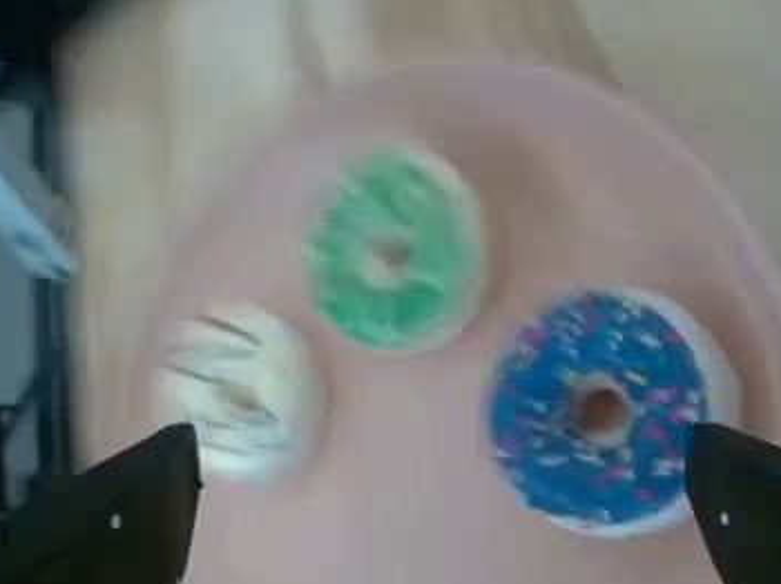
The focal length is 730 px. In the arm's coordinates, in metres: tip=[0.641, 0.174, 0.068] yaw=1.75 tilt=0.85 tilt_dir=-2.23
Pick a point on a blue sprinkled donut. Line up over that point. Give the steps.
Blue sprinkled donut: pixel (612, 375)
Where the gripper would land: (566, 463)
Error right in the picture ≈ 0.011 m
Error up in the picture ≈ 0.016 m
Picture right, in the arm's axes = (cos(yaw), sin(yaw)) = (cos(1.75), sin(1.75)) = (-0.178, 0.984)
Picture up, in the arm's axes = (-sin(yaw), cos(yaw)) = (-0.984, -0.178)
Move = error right × picture right + error up × picture up = 0.011 × (-0.178, 0.984) + 0.016 × (-0.984, -0.178) = (-0.018, 0.008) m
New position = tip + move = (0.641, 0.174) + (-0.018, 0.008) = (0.623, 0.182) m
Distance to move = √((-0.018)² + 0.008²) = 0.01970 m
Already lined up (within 0.02 m)? 0.01970 < 0.02, so yes
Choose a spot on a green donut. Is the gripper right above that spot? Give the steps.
Green donut: pixel (396, 246)
Where the gripper would land: (566, 463)
Error right in the picture ≈ -0.038 m
Error up in the picture ≈ 0.053 m
Picture right, in the arm's axes = (cos(yaw), sin(yaw)) = (cos(1.75), sin(1.75)) = (-0.178, 0.984)
Picture up, in the arm's axes = (-sin(yaw), cos(yaw)) = (-0.984, -0.178)
Move = error right × picture right + error up × picture up = -0.038 × (-0.178, 0.984) + 0.053 × (-0.984, -0.178) = (-0.045, -0.047) m
New position = tip + move = (0.641, 0.174) + (-0.045, -0.047) = (0.596, 0.127) m
Distance to move = √((-0.045)² + (-0.047)²) = 0.065 m
Lined up (within 0.02 m)? 0.065 ≥ 0.02, so no
